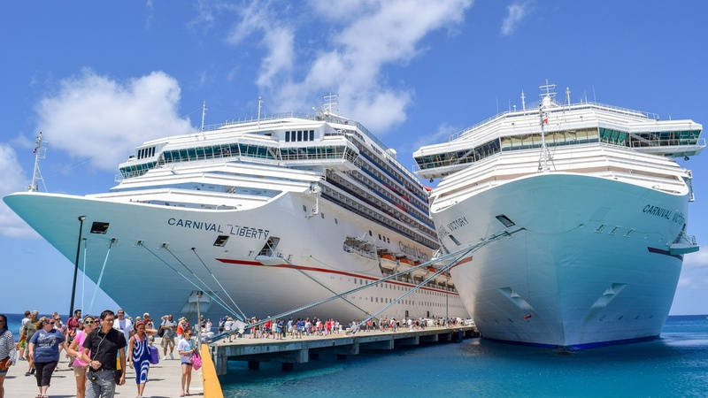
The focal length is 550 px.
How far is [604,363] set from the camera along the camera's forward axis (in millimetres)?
19047

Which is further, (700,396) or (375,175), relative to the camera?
(375,175)

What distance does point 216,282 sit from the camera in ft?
72.6

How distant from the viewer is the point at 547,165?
20.2m

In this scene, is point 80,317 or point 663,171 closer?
point 80,317

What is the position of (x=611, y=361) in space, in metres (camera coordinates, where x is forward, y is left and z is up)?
(19.69, -9.28, -5.86)

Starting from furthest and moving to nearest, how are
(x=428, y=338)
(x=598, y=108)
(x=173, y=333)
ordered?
(x=428, y=338)
(x=598, y=108)
(x=173, y=333)

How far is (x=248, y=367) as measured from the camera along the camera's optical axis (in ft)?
71.8

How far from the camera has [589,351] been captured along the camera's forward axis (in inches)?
854

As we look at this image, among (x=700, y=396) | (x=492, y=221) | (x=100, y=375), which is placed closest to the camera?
(x=100, y=375)

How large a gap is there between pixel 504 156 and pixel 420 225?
2149 cm

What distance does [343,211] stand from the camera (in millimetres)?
29875

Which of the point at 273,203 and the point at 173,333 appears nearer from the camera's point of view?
the point at 173,333

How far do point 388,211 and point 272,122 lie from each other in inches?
430

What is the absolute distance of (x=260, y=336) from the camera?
72.4 ft

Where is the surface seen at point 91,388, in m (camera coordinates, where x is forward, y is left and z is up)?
(6.36, 3.06, -2.21)

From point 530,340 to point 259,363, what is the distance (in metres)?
11.1

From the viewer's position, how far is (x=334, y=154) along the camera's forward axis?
28766mm

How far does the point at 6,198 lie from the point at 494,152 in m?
19.9

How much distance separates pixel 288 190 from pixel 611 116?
15.9 meters

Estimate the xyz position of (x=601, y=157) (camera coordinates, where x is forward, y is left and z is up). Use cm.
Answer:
(2122, -962, 160)

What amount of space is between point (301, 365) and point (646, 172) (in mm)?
15698

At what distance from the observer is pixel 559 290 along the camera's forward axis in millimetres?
19016
